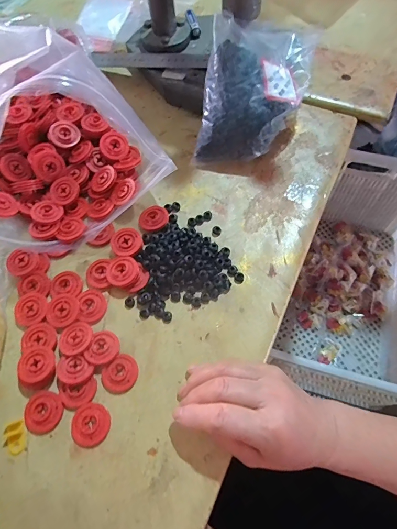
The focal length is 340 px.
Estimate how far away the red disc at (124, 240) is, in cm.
36.4
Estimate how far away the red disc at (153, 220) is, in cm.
38.0
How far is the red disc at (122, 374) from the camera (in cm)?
31.2
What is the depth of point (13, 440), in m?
0.293
